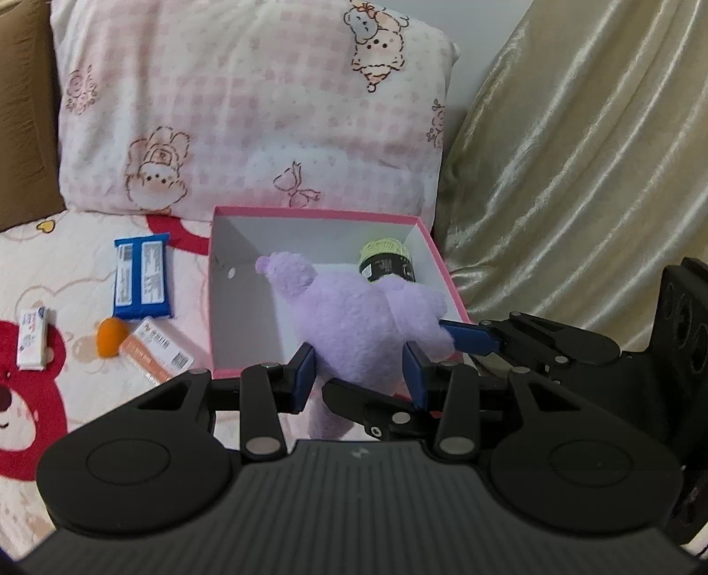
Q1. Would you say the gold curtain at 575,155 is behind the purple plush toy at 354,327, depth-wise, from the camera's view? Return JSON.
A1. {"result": true}

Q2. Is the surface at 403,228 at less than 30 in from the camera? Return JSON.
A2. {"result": true}

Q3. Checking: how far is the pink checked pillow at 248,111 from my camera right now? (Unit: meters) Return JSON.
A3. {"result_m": 0.390}

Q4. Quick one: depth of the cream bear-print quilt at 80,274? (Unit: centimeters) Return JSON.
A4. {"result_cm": 33.1}

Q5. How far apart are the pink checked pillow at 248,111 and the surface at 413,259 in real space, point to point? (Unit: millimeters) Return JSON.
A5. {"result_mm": 313}

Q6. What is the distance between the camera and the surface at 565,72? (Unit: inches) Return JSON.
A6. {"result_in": 19.8}

